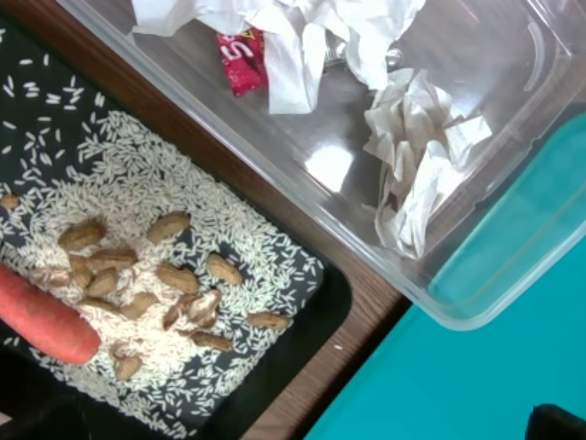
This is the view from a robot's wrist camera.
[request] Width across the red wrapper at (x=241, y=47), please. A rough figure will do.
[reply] 2 cm
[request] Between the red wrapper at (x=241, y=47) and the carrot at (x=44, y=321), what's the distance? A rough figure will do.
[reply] 19 cm
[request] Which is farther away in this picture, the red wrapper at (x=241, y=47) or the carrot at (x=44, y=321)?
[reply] the carrot
